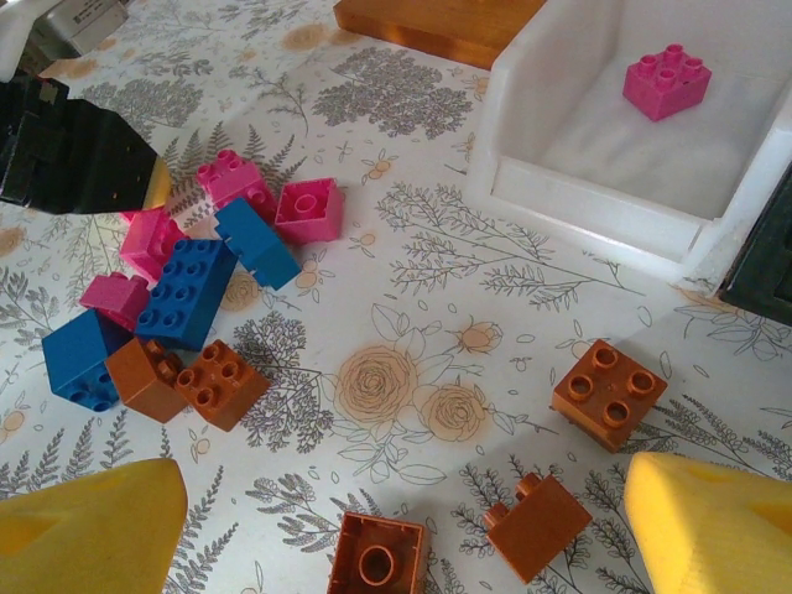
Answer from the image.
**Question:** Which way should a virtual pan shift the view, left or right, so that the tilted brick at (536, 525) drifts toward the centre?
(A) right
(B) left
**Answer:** (A)

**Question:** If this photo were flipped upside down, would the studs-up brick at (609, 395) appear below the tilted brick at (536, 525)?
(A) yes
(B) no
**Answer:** (A)

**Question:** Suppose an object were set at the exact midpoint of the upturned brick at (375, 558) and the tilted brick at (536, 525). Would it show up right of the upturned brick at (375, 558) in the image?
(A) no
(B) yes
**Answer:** (B)

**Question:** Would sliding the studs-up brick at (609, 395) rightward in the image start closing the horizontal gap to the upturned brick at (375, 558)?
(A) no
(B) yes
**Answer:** (A)

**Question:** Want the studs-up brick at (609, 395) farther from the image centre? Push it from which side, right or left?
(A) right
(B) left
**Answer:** (B)

